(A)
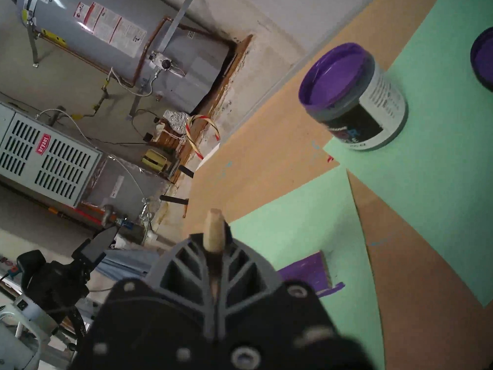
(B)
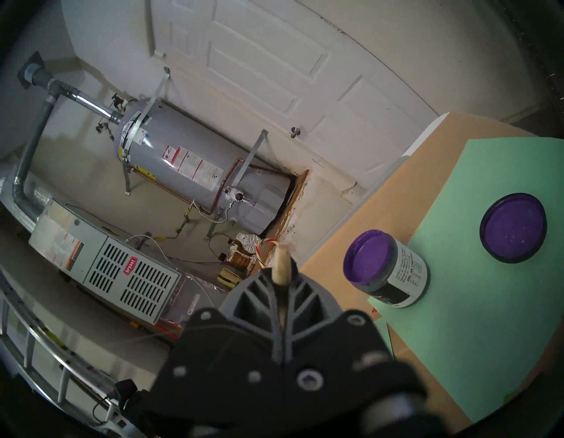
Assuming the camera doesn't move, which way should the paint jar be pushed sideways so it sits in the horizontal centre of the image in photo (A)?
left
